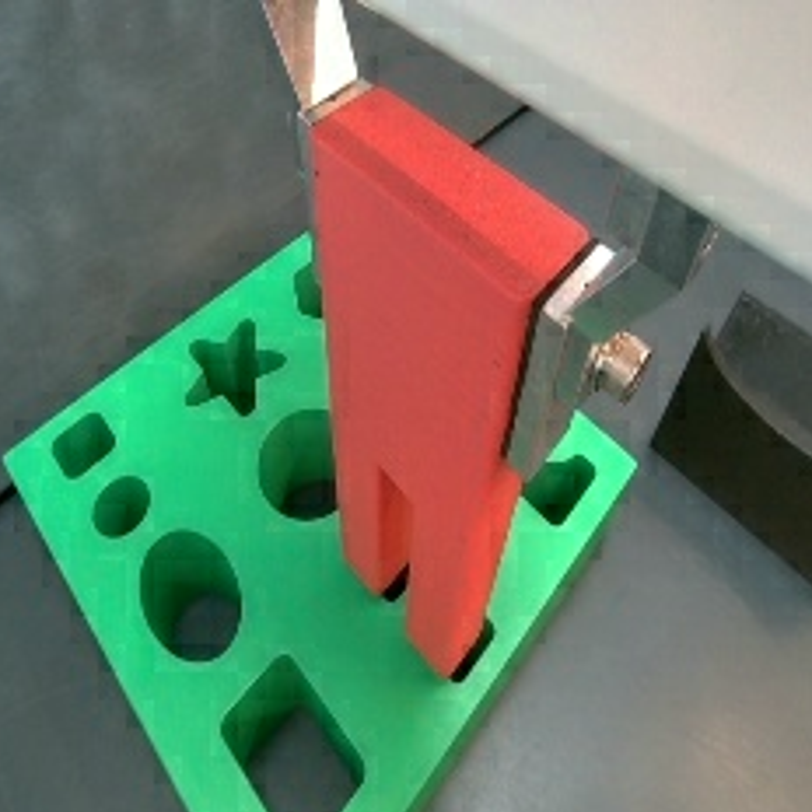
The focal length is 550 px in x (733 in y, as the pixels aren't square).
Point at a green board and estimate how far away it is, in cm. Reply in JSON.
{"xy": [197, 474], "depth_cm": 27.2}
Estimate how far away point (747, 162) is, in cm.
6.1
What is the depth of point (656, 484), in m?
0.334
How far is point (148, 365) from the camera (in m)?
0.306
